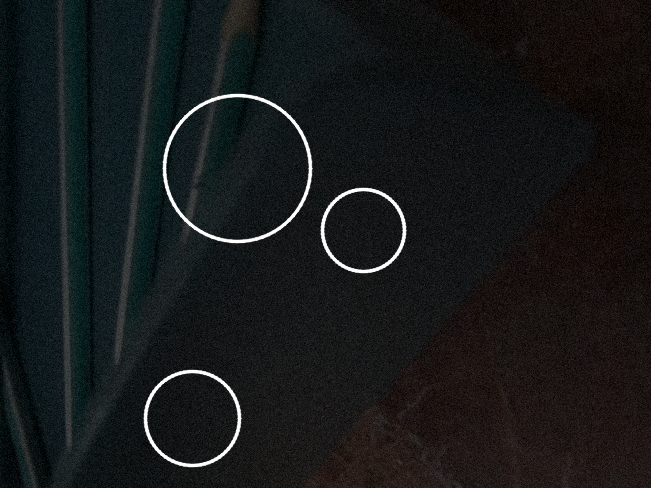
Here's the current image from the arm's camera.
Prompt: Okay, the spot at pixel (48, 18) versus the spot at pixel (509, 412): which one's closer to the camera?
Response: The spot at pixel (48, 18)

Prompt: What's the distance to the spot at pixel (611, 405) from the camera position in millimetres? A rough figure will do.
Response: 158 millimetres

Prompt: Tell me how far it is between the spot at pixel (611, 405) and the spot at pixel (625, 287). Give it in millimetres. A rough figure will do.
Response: 26 millimetres

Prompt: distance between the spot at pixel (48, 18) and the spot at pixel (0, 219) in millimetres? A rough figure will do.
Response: 57 millimetres

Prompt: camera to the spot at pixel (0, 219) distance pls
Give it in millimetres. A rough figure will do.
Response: 170 millimetres

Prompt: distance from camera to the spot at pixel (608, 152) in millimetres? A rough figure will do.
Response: 158 millimetres

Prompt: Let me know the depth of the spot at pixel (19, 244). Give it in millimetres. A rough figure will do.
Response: 168 millimetres

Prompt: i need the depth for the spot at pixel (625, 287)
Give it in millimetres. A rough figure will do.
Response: 156 millimetres

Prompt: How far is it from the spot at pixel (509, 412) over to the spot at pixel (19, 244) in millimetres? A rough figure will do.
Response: 142 millimetres

